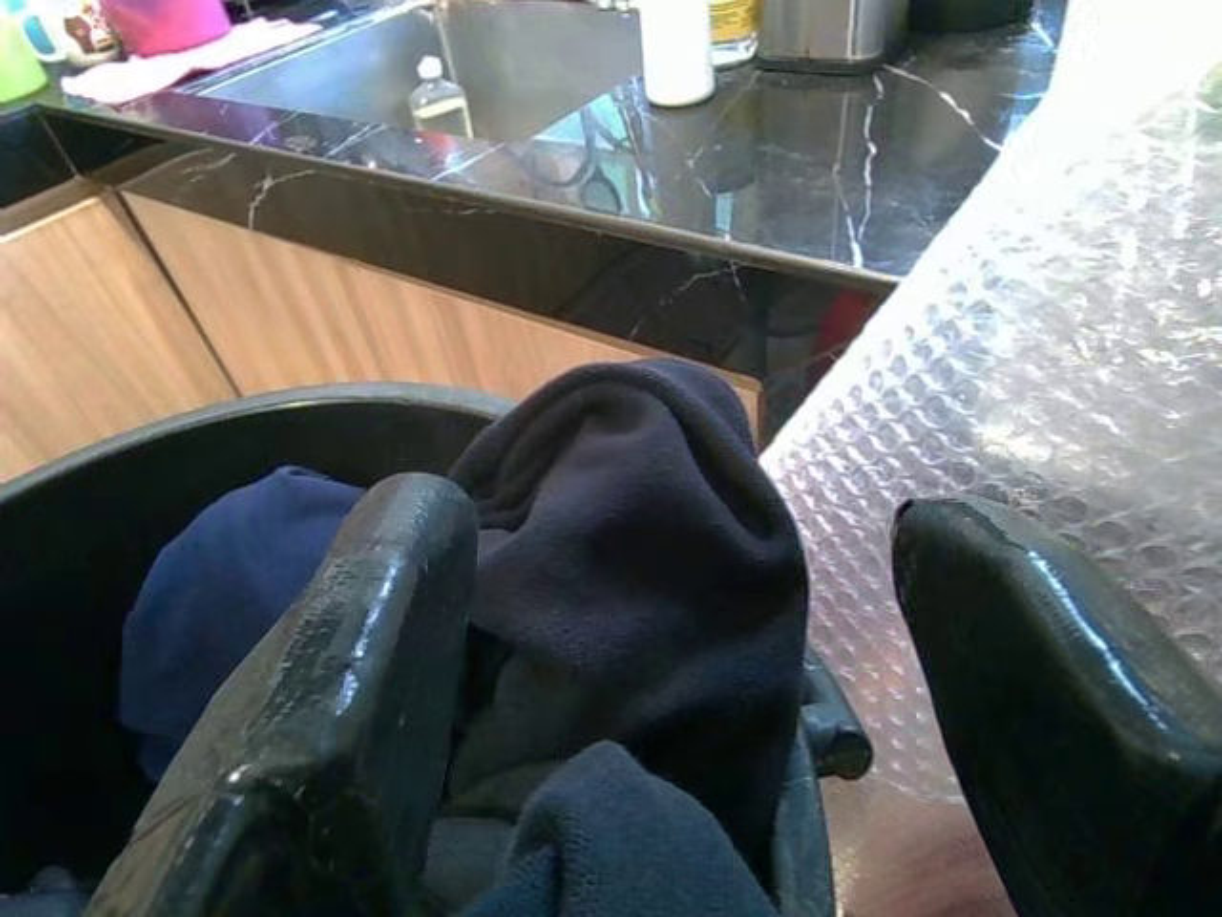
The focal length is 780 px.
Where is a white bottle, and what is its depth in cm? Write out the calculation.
Pixel: (673, 48)
Edge pixels: (643, 55), (711, 49)
Apparent size = √((711 − 643)² + (55 − 49)²) = 68 px
Real size ≈ 5.5 cm
Depth = focal length × real size / apparent size = 780 × 5.5 / 68 = 63.1 cm
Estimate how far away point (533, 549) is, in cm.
14.9
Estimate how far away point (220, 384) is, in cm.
102.5
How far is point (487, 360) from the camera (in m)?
0.729
